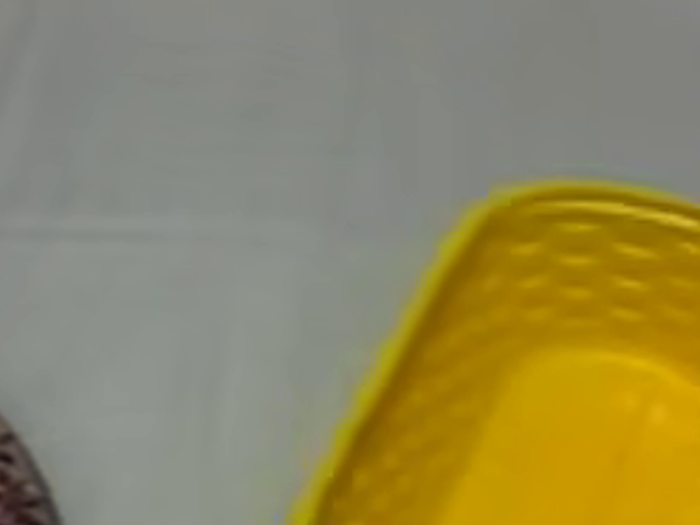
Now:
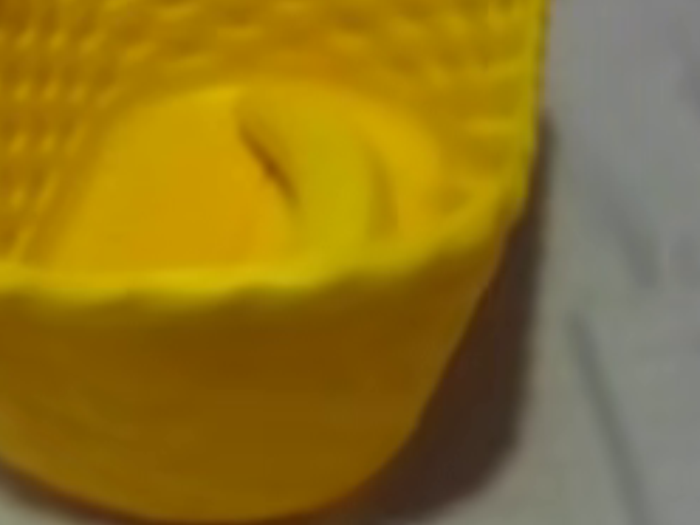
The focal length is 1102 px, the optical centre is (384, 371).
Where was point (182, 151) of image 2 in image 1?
[559, 410]
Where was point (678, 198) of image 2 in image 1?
out of view
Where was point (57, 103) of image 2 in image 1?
[466, 375]
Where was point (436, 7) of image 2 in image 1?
out of view
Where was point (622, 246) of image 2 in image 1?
out of view
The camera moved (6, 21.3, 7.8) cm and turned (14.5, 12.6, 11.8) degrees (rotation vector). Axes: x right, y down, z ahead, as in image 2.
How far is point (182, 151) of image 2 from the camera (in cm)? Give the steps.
Same point in image 1: (559, 410)
Lens distortion: small
Without the rotation = (559, 410) rotated by (-14.5, -12.6, -11.8) degrees = (351, 682)
Parallax in y = 682 − 151 = 531 px
Pixels from centre = 682 − 371 = 311 px
Depth = (focal length × move down − pixels from centre × move ahead) ÷ parallax = (1102 × 21.3 − 311 × 7.8) ÷ 531 = (23472.6 − 2425.8) ÷ 531 = 21046.8 ÷ 531 = 39.6 cm
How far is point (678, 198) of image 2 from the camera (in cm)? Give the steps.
Same point in image 1: out of view, so can't triangulate
Depth by eye ≈ 37.5 cm
